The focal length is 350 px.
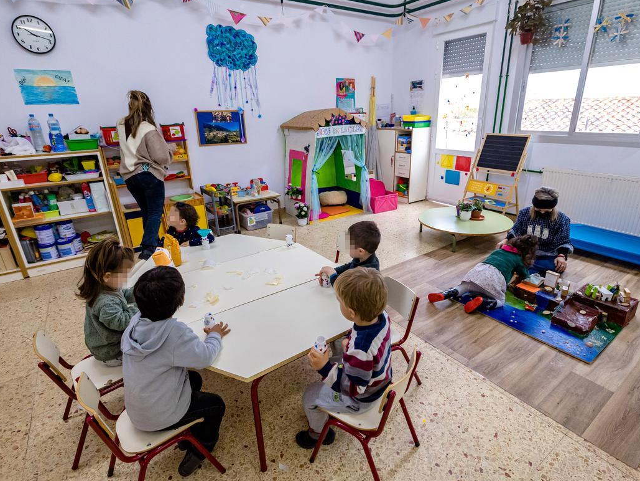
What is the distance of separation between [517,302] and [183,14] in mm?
4992

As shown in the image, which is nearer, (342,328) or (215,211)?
(342,328)

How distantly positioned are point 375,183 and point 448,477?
498 centimetres

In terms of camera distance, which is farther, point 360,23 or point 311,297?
point 360,23

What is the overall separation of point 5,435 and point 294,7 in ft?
18.4

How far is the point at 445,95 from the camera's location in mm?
5777

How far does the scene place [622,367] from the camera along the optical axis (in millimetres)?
2279

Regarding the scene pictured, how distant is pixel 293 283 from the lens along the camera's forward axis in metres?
2.21

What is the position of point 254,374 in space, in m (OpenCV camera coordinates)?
(-0.27, 0.57, 1.49)

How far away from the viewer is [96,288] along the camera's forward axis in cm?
176

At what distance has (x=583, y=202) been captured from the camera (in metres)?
4.23

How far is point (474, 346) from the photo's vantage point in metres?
2.57

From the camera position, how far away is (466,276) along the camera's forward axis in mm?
3117

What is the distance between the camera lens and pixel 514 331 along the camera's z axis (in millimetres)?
2707

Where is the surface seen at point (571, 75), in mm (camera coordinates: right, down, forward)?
(3200, -2091, 4308)

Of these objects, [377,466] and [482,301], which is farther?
[482,301]

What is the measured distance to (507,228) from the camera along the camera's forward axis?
163 inches

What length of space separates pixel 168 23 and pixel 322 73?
2.29 m

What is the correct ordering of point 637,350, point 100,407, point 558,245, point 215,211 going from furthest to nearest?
point 215,211 > point 558,245 > point 637,350 > point 100,407

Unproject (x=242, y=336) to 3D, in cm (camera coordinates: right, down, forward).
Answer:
(-38, 47, 173)

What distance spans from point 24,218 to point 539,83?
6.40 meters

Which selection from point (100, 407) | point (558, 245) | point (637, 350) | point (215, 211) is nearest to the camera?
point (100, 407)

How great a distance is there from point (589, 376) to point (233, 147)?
4.81 metres
